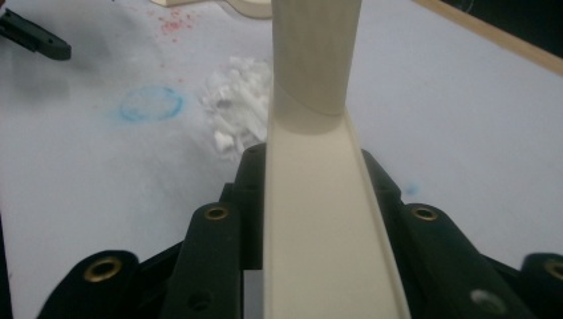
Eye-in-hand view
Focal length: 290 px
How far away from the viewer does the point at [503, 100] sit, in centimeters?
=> About 27.7 cm
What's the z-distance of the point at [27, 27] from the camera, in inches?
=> About 8.0 in
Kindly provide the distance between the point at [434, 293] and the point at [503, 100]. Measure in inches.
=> About 11.9 in
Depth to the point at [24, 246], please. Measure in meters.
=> About 0.156 m
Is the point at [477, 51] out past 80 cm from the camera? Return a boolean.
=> False
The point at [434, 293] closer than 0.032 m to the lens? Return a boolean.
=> False
